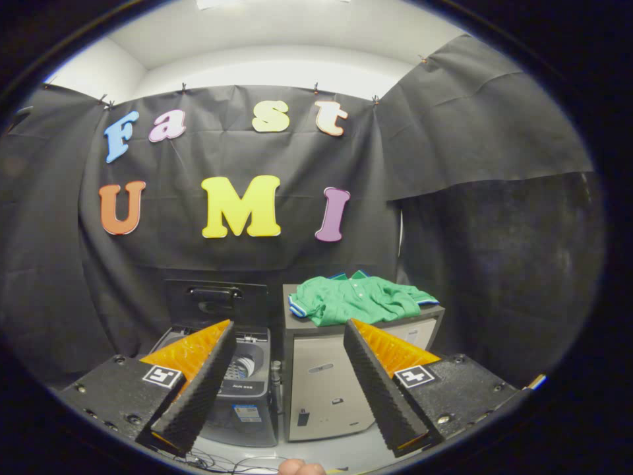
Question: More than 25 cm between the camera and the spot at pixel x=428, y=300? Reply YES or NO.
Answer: YES

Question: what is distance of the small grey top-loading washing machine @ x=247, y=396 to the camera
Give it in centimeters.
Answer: 37

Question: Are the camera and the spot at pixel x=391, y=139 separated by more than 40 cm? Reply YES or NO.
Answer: YES

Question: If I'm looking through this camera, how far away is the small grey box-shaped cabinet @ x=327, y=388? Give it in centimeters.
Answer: 42

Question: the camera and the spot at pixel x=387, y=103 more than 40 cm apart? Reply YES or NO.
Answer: YES

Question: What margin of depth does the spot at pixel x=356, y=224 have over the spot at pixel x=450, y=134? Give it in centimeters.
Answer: 45

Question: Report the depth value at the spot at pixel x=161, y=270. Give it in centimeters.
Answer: 83

